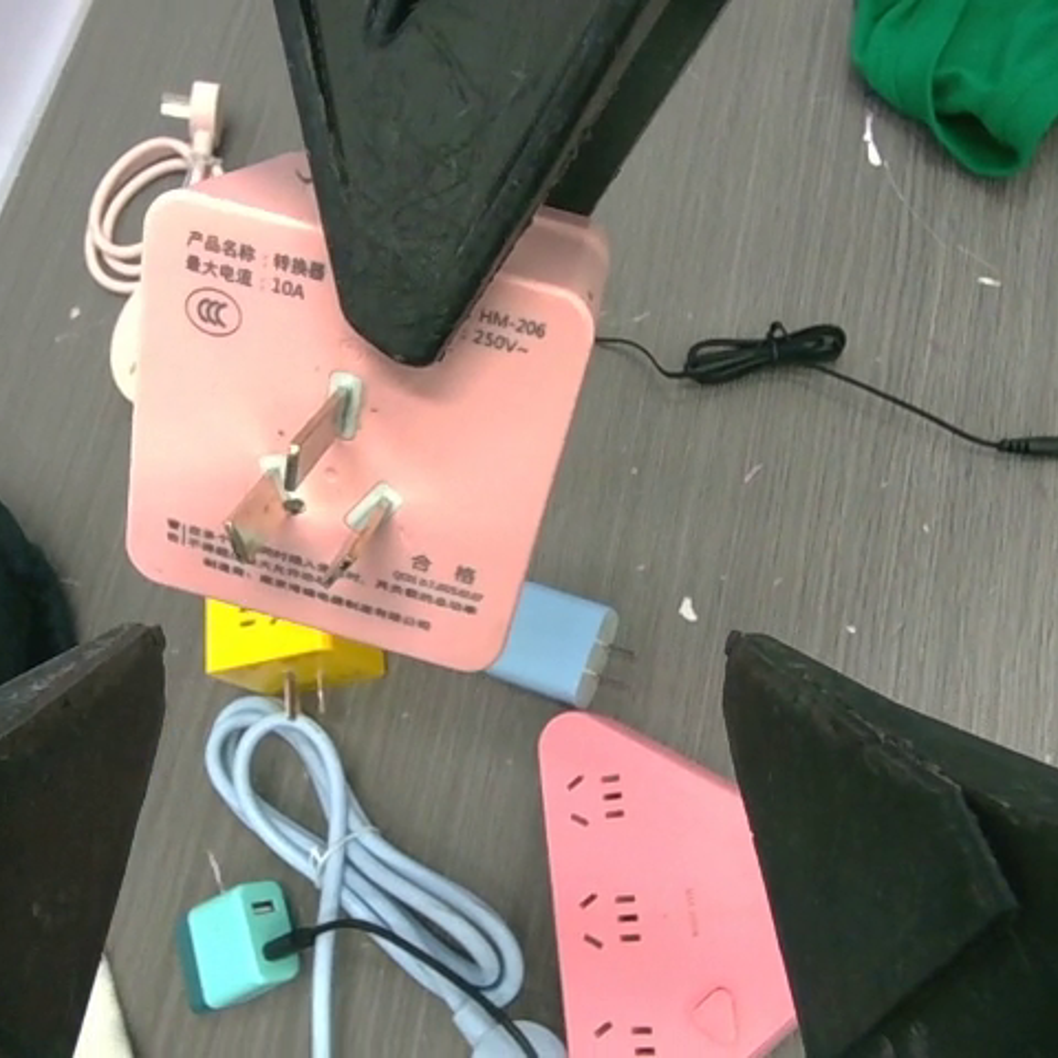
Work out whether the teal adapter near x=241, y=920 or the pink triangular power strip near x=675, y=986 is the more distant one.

teal adapter

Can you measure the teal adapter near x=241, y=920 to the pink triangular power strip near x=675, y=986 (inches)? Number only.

6.8

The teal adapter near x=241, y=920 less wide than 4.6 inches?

yes

